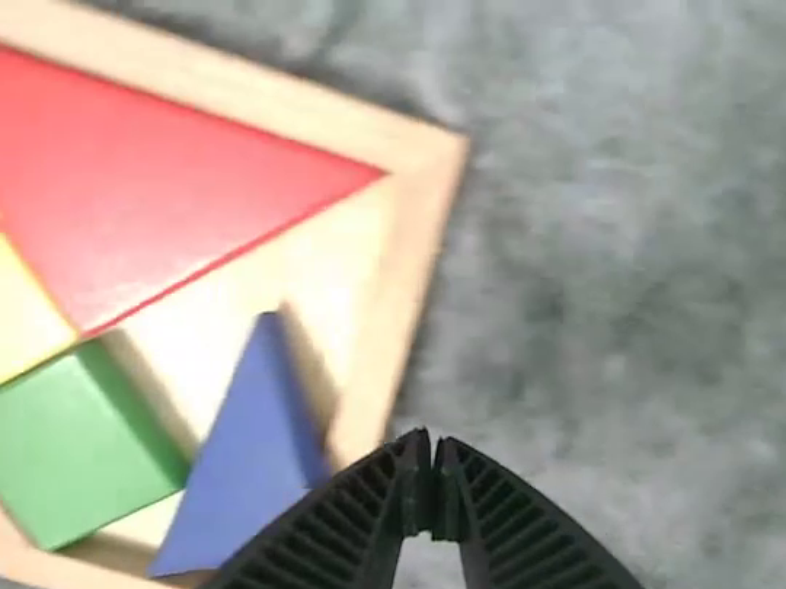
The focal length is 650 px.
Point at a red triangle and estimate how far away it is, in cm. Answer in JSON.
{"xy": [134, 189], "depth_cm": 12.5}
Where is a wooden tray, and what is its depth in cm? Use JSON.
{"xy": [370, 246], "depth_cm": 13.6}
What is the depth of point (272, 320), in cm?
13.6
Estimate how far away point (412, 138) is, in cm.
12.3
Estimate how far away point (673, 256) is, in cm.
13.8
